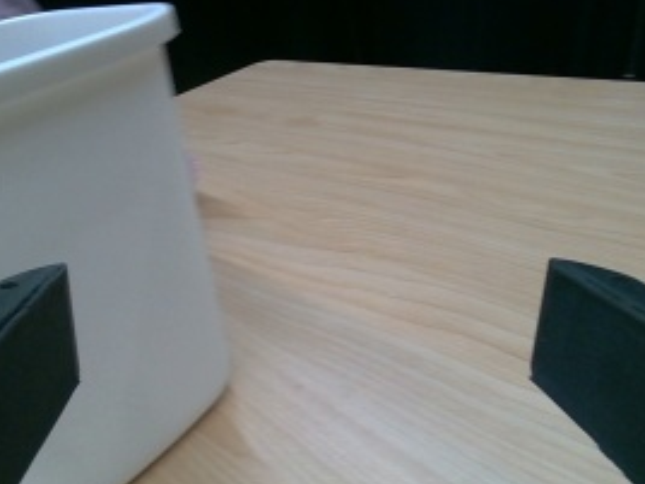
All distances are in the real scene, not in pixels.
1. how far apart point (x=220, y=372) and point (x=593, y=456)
~0.140 metres
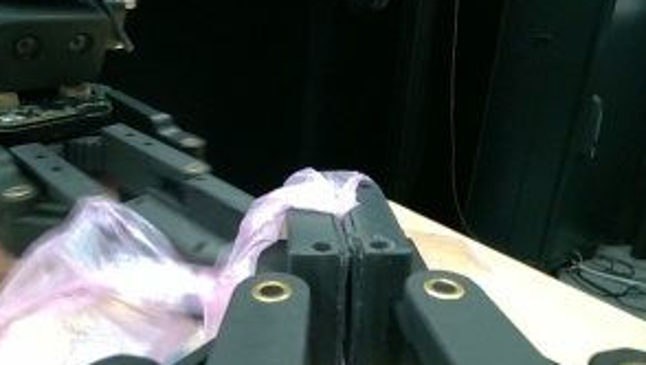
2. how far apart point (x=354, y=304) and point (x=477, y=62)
~1.603 metres
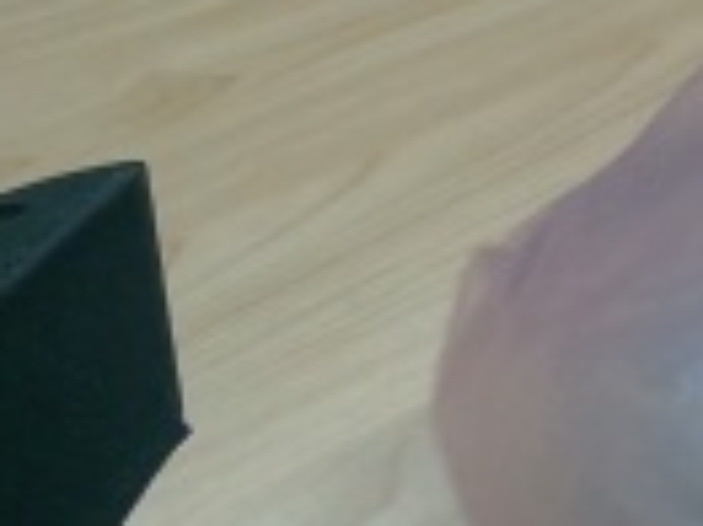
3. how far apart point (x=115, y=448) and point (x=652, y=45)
~0.350 metres
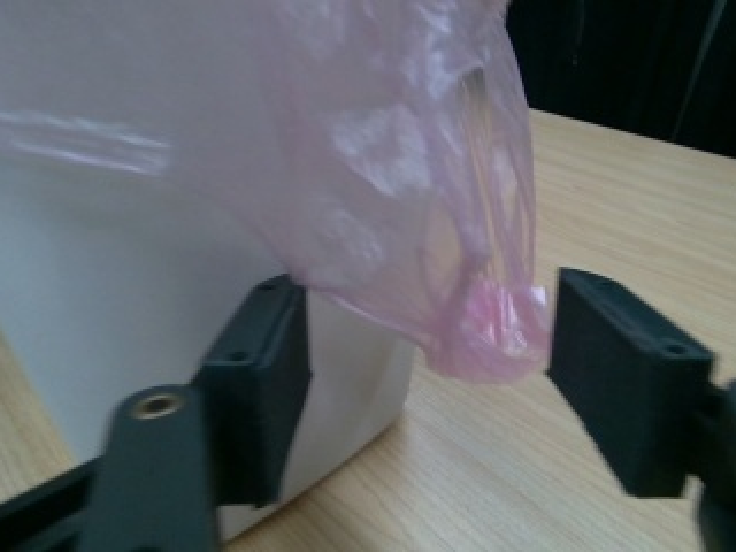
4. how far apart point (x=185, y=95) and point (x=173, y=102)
~0.002 metres
